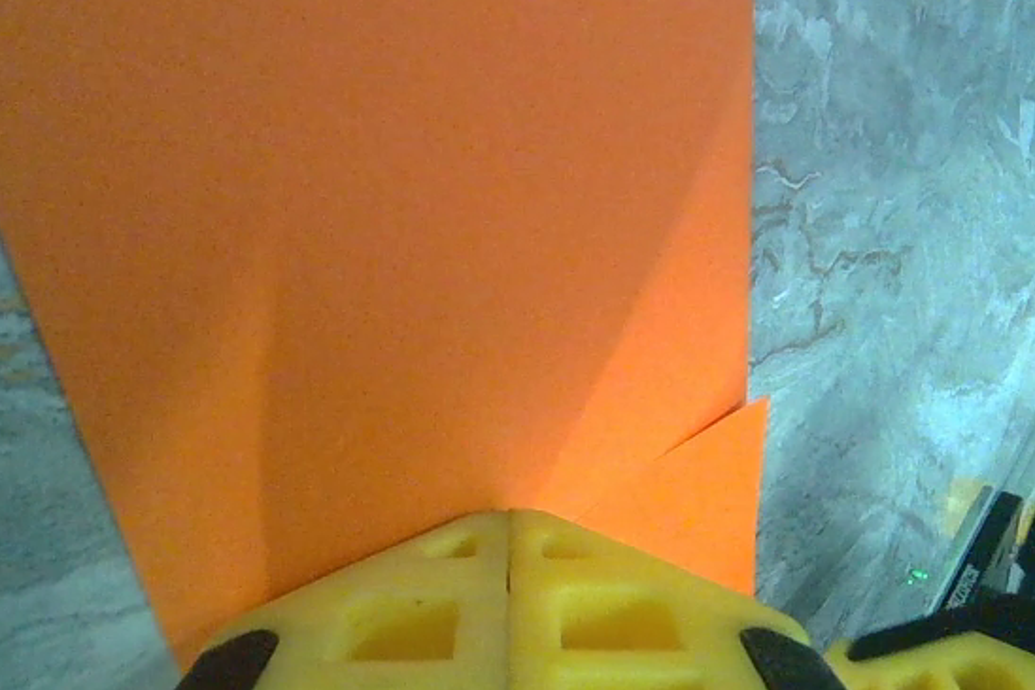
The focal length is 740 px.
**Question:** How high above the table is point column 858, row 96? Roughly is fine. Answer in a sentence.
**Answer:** Its height is 0 mm.

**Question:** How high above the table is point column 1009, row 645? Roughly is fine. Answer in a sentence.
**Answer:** It's 45 mm up.

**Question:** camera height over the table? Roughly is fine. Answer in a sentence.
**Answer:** The camera is at 59 mm.

